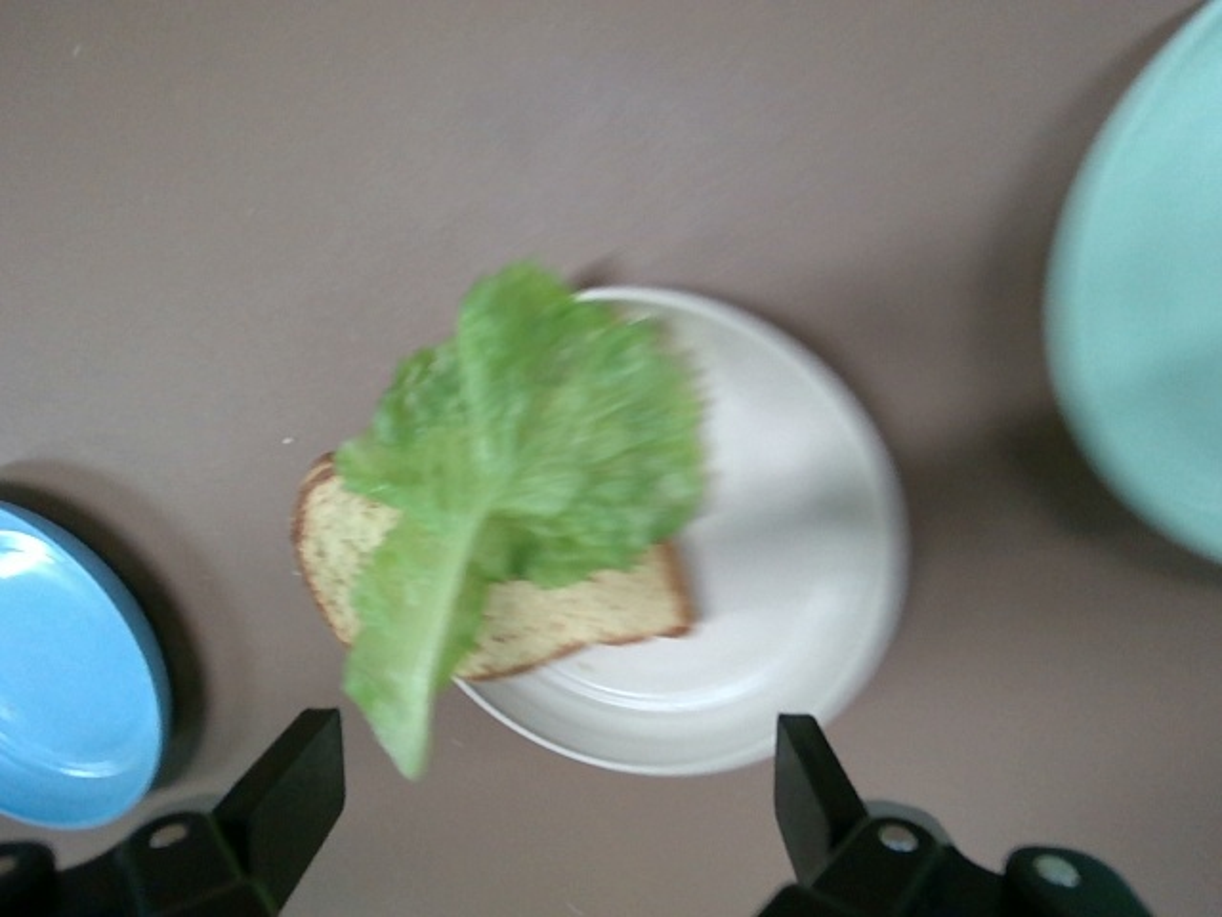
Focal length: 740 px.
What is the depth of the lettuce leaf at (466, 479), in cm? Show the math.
Real span ≈ 7.3 cm
Endpoints: (386, 394), (564, 583)
Span in the image = √((564 − 386)² + (583 − 394)²) = 260 px
Depth = focal length × real span ÷ span in the image = 740 × 7.3 ÷ 260 = 20.8 cm
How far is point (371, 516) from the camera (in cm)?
27.1
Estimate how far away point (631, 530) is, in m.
0.212
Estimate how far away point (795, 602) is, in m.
0.292
